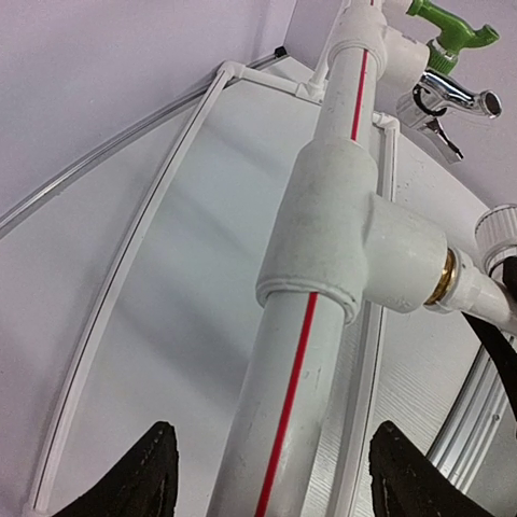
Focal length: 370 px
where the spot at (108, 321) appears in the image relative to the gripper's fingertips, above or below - Above
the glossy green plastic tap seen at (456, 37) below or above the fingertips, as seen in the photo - Above
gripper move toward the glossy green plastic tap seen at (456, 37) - Right by 177 mm, then up by 155 mm, then forward by 298 mm
